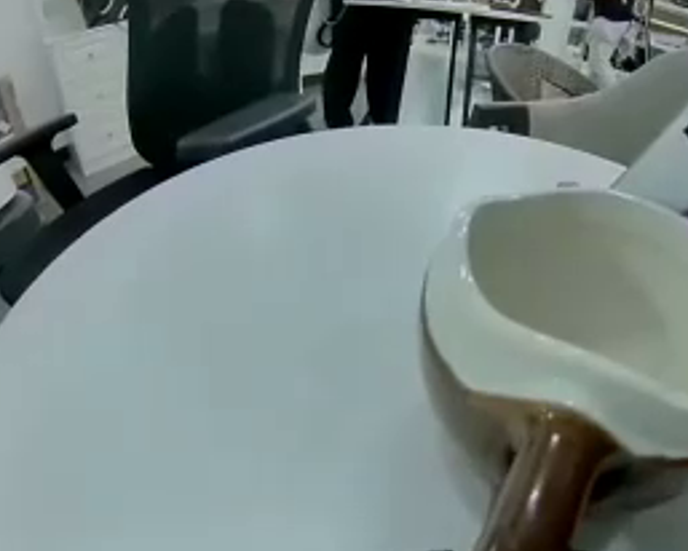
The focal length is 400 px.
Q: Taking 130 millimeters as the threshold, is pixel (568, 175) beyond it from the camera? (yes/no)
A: yes
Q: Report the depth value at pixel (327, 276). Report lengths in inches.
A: Roughly 8.5 inches.
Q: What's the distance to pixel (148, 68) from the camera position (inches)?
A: Estimated at 35.2 inches.
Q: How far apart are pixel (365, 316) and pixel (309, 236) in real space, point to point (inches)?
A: I'd say 3.0 inches.
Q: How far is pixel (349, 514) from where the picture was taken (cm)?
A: It's about 11.7 centimeters away.
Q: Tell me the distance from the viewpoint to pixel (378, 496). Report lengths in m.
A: 0.121 meters.
